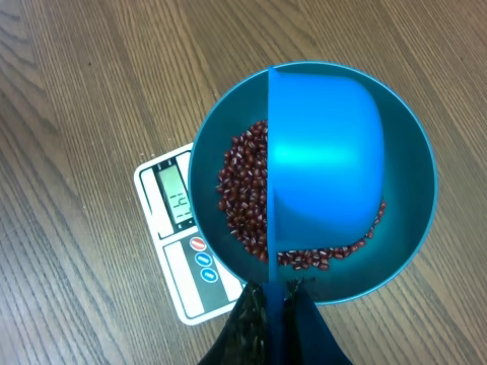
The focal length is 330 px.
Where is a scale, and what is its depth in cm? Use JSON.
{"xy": [205, 289], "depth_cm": 28.4}
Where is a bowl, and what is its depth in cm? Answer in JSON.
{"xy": [356, 274], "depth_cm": 23.8}
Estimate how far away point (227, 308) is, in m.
0.280
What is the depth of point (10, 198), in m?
0.314
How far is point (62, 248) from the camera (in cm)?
30.5
